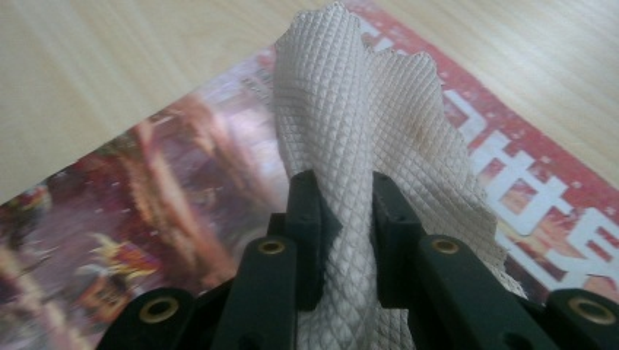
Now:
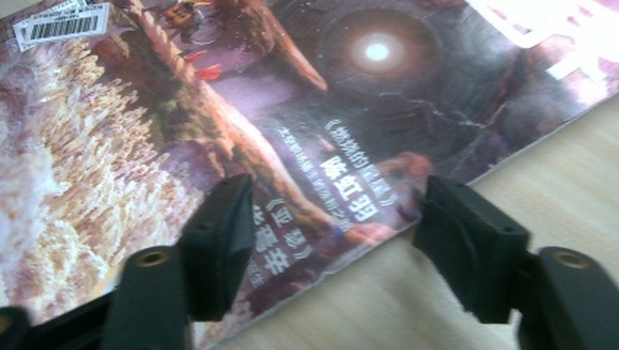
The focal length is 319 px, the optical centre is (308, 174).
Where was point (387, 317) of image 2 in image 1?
out of view
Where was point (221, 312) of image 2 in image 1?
on the gripper
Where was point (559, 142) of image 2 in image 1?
out of view
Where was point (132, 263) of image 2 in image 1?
on the gripper
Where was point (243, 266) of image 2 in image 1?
on the gripper
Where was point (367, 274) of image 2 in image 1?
out of view
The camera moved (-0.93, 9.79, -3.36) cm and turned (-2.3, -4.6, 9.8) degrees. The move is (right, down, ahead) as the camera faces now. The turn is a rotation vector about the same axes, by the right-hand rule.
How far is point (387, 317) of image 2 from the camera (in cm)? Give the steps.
In image 1: out of view, so can't triangulate
Depth ≈ 9.6 cm
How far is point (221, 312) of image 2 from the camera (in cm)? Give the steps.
In image 1: it moves with the camera, so can't triangulate
Depth ≈ 6.7 cm
